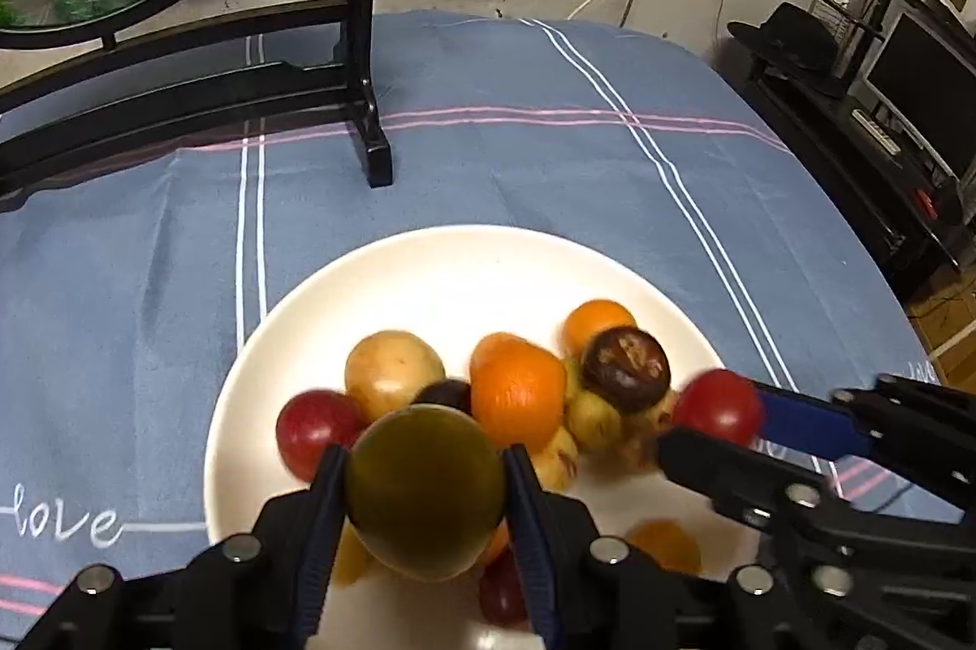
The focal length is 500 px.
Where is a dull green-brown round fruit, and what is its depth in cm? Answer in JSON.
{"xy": [427, 490], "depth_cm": 9.7}
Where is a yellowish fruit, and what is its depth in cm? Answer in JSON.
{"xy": [392, 372], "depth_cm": 21.0}
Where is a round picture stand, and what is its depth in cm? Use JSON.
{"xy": [163, 88], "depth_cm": 28.9}
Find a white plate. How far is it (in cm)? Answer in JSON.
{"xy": [260, 380], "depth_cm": 21.3}
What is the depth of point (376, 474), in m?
0.101
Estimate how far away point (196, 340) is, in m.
0.247
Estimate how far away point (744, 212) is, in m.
0.330
